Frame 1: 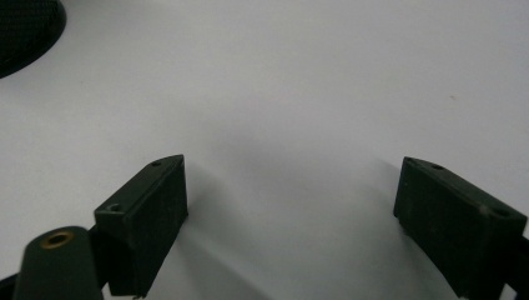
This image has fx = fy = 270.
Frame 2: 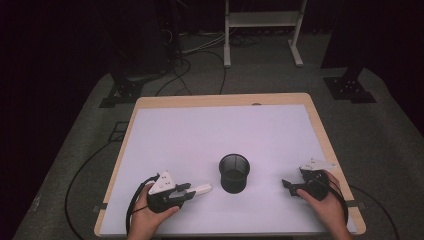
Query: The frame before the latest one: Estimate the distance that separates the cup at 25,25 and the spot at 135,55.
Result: About 5.4 centimetres.
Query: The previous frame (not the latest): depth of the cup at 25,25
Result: About 13.6 centimetres.
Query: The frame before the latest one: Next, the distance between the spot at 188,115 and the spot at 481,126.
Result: About 13.0 centimetres.
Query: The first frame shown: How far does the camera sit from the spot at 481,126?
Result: About 11.9 centimetres.
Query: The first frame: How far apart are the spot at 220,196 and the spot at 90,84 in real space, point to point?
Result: About 9.0 centimetres.
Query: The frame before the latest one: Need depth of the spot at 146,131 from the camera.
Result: About 11.9 centimetres.
